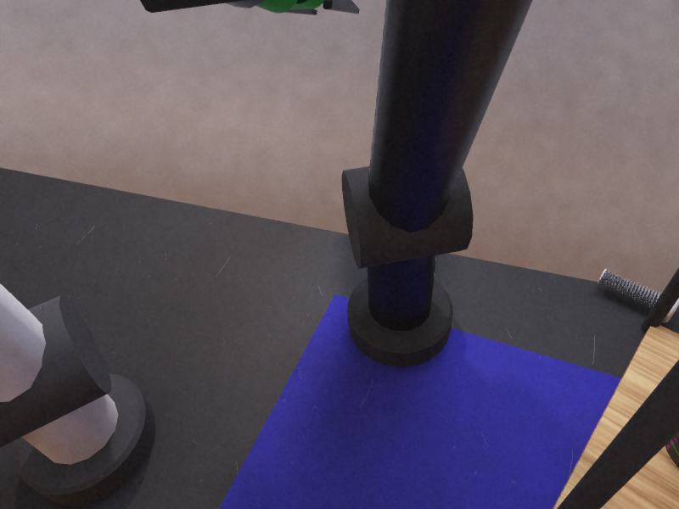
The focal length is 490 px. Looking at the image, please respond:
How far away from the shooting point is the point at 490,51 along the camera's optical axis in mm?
222

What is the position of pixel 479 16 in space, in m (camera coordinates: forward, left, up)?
(0.201, -0.057, 0.097)

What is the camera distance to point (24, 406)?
13.88 inches

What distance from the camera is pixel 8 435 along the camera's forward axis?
360 mm

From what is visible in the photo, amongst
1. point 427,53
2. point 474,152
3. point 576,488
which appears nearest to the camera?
point 427,53

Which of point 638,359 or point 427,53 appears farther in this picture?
point 638,359

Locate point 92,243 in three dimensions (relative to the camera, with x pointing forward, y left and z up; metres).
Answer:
(0.683, 0.342, 0.015)

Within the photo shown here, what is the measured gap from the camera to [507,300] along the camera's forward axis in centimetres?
56.9

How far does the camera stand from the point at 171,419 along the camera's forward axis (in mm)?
496

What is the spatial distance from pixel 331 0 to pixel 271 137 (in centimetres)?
38.7

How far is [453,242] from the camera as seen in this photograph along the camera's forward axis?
407 millimetres

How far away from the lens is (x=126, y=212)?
725mm

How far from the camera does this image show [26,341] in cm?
33.5

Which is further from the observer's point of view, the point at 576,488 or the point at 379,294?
the point at 379,294

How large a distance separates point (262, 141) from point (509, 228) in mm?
469

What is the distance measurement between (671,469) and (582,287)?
21.3 cm

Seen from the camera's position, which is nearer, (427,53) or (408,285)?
(427,53)

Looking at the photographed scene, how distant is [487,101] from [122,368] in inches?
18.48

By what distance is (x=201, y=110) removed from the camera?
0.897 m

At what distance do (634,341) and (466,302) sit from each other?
0.176m

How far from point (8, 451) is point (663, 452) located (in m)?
0.610

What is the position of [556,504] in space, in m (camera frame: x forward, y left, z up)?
(0.406, -0.179, -0.206)

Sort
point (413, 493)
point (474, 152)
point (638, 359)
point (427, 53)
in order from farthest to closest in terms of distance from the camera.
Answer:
point (474, 152) → point (638, 359) → point (413, 493) → point (427, 53)
